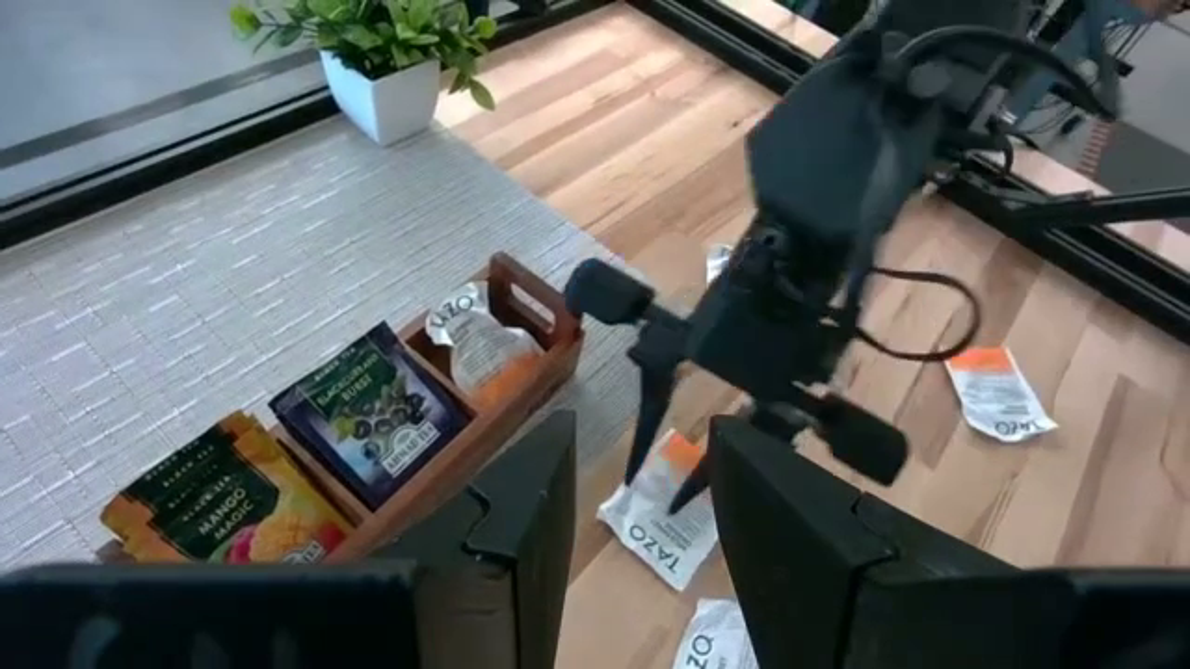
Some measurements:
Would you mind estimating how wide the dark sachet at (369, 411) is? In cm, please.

I'd put it at 6.7 centimetres.

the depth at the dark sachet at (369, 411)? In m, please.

0.308 metres.

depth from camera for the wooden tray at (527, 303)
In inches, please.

Depth: 14.4 inches.

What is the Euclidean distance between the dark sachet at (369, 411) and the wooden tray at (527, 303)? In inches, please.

Looks like 4.4 inches.

